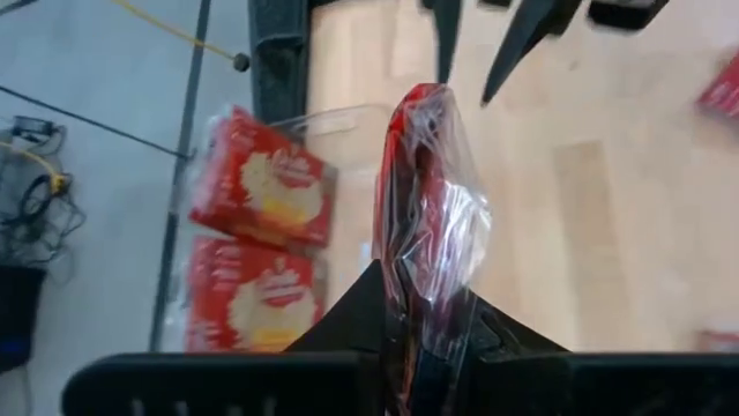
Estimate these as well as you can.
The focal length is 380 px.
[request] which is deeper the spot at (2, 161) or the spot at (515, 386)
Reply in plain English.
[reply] The farther one is the spot at (2, 161).
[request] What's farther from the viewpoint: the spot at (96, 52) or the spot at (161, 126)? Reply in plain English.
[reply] The spot at (96, 52) is deeper.
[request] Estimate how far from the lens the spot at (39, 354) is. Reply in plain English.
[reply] Estimated at 1.76 m.
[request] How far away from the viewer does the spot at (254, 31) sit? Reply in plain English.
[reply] It's about 0.56 m away.
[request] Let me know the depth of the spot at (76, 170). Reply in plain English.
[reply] About 2.04 m.
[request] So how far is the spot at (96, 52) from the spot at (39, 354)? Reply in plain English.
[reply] About 1.75 m.
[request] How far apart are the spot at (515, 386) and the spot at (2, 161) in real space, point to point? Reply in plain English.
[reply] 3.11 m
